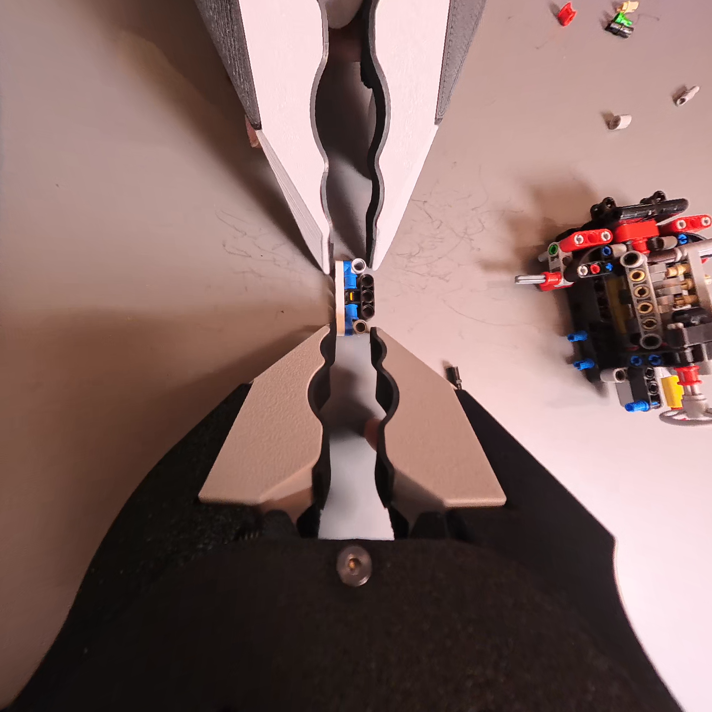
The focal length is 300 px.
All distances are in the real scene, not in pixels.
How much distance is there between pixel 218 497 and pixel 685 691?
272 millimetres

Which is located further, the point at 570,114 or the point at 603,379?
the point at 570,114

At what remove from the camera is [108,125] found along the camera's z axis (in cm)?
15.2

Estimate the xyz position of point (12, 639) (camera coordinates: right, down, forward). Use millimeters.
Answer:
(-142, 117, 124)

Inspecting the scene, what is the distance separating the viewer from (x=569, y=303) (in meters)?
0.174

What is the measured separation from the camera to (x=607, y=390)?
0.173 m

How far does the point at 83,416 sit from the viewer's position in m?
0.136

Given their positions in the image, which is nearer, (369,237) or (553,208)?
(369,237)

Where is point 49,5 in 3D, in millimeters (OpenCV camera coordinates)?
(-157, -180, 154)

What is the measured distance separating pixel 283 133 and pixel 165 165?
0.085 metres

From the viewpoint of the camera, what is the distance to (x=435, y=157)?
17.5 cm

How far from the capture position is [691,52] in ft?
0.687

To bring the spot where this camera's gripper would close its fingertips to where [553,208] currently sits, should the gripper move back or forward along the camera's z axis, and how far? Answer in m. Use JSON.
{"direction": "forward", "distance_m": 0.029}

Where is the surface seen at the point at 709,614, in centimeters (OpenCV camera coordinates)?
(19.7, 14.4, 16.6)

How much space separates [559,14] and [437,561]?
318 millimetres

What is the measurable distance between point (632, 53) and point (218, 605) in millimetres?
355

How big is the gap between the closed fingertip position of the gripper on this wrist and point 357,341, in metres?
0.008

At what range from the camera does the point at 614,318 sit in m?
0.158

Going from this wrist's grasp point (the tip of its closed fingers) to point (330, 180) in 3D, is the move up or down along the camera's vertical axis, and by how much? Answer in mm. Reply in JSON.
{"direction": "up", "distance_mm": 82}

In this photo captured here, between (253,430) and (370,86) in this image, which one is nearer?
(253,430)

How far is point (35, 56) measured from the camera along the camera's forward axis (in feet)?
0.492

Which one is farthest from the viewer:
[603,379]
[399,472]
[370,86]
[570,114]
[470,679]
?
[570,114]

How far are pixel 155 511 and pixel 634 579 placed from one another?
23.6cm

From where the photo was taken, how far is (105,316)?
0.466ft

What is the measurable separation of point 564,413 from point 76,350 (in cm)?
25.1

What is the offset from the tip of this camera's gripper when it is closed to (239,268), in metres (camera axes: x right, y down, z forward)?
(-0.060, -0.031, 0.000)

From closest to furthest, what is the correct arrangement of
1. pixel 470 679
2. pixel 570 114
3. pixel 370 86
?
pixel 470 679 < pixel 370 86 < pixel 570 114
